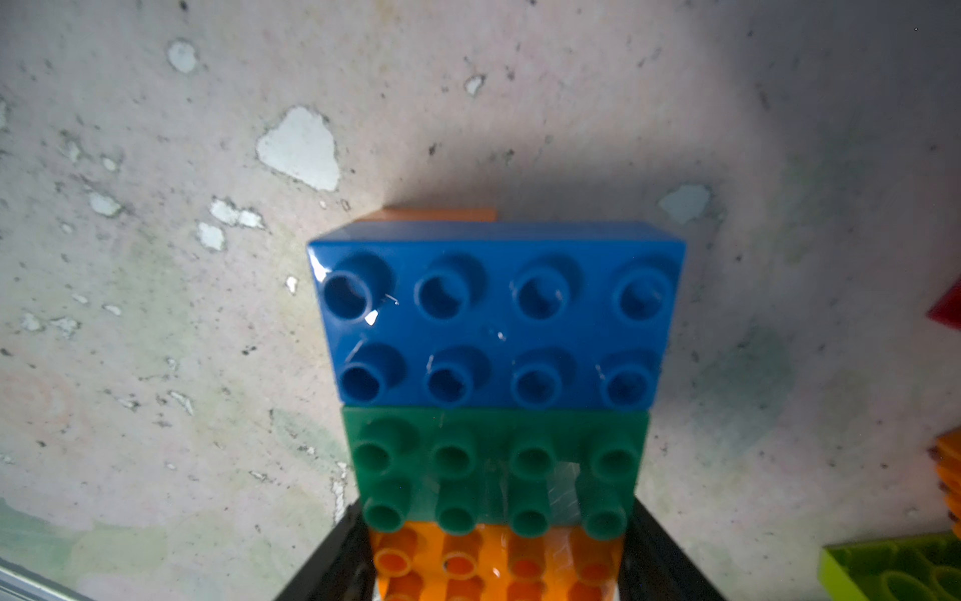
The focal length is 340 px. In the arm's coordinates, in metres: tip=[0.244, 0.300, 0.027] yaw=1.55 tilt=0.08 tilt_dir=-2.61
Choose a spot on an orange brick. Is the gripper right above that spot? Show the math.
Orange brick: pixel (494, 567)
Where the gripper would land: (487, 503)
Offset right in the picture ≈ 0.003 m
Offset up in the picture ≈ -0.002 m
Picture right, in the arm's axes = (cos(yaw), sin(yaw)) = (cos(1.55), sin(1.55)) = (0.021, 1.000)
Picture up, in the arm's axes = (-sin(yaw), cos(yaw)) = (-1.000, 0.021)
Move = offset right × picture right + offset up × picture up = 0.003 × (0.021, 1.000) + (-0.002) × (-1.000, 0.021) = (0.002, 0.003) m
Target = tip + move = (0.244, 0.300) + (0.002, 0.003) = (0.246, 0.303) m
Distance to move = √(0.002² + 0.003²) = 0.004 m
Lined up (within 0.02 m)? 0.004 < 0.02, so yes
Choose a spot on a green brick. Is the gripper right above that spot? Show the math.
Green brick: pixel (494, 464)
Where the gripper would land: (487, 503)
Offset right in the picture ≈ 0.002 m
Offset up in the picture ≈ 0.029 m
Picture right, in the arm's axes = (cos(yaw), sin(yaw)) = (cos(1.55), sin(1.55)) = (0.021, 1.000)
Picture up, in the arm's axes = (-sin(yaw), cos(yaw)) = (-1.000, 0.021)
Move = offset right × picture right + offset up × picture up = 0.002 × (0.021, 1.000) + 0.029 × (-1.000, 0.021) = (-0.029, 0.003) m
Target = tip + move = (0.244, 0.300) + (-0.029, 0.003) = (0.215, 0.303) m
Distance to move = √((-0.029)² + 0.003²) = 0.029 m
Lined up (within 0.02 m)? 0.029 ≥ 0.02, so no
